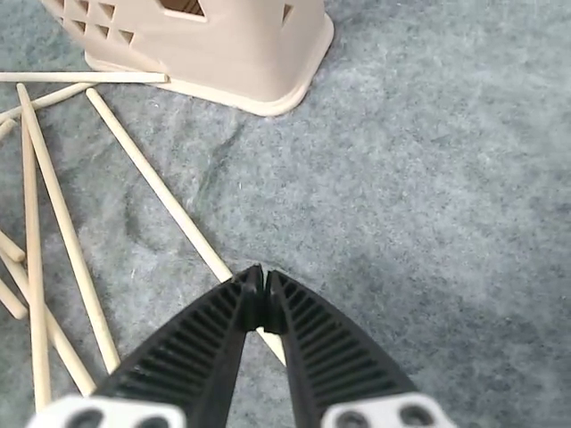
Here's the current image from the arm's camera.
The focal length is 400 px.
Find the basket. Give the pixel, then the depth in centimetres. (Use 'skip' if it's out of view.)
(222, 44), 17.1 cm
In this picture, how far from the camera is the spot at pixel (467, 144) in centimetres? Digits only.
18.1
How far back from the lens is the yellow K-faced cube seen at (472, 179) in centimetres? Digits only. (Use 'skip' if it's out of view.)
skip
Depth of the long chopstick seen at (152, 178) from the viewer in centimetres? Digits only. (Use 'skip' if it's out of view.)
20.1
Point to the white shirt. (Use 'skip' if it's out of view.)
skip
